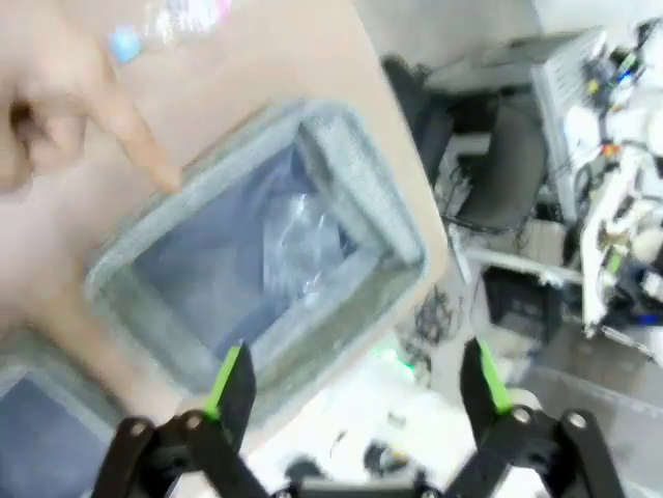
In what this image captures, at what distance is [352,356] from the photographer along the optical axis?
0.49 meters

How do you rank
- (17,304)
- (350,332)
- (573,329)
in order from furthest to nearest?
(573,329)
(350,332)
(17,304)

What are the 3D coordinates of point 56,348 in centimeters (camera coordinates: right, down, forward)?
(-26.4, 8.8, 27.8)

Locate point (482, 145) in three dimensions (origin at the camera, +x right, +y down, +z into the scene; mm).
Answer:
(601, -448, 1422)

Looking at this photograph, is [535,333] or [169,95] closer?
[169,95]

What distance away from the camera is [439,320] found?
6.296 ft

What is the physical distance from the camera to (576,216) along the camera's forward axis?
4.026 feet

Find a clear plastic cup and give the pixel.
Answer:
(306, 233)

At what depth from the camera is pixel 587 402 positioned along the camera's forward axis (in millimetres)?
2116

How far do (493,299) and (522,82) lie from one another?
1.42m

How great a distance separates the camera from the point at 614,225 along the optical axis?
4.294 feet

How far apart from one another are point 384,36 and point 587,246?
4.060 feet

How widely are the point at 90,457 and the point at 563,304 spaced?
2.29 meters

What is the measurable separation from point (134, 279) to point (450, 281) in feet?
5.86

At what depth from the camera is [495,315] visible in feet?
7.42

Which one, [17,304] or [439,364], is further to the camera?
[439,364]

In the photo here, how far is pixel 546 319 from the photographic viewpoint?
190.6 cm

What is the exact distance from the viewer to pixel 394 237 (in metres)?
0.40
